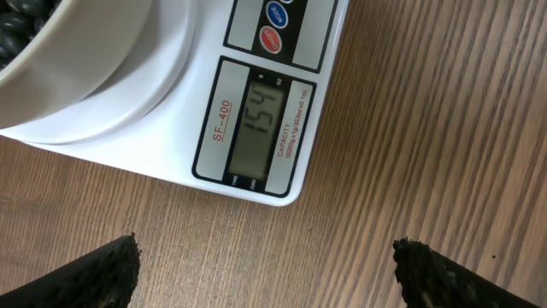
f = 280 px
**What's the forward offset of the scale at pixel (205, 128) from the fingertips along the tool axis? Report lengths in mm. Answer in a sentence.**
I'd say 71 mm.

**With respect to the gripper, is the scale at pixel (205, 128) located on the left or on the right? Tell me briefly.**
Left, as far as I can tell.

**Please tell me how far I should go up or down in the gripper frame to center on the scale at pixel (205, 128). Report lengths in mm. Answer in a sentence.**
Jog 18 mm up.

